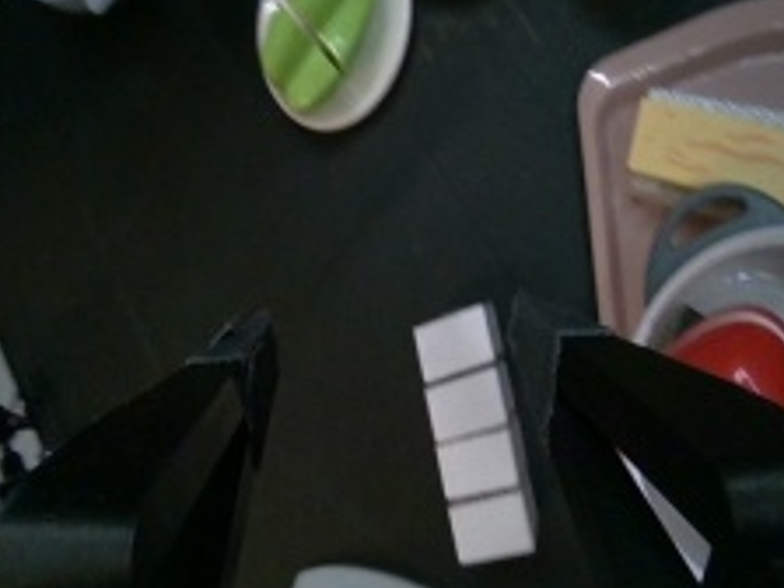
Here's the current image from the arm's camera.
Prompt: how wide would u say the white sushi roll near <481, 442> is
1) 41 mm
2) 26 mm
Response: 1

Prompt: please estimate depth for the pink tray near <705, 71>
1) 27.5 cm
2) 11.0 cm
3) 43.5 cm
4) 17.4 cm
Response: 1

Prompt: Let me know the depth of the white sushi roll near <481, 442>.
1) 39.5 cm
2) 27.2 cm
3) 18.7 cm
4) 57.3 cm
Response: 2

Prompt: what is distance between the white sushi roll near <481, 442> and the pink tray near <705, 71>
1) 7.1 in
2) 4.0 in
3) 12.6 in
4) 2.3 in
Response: 1

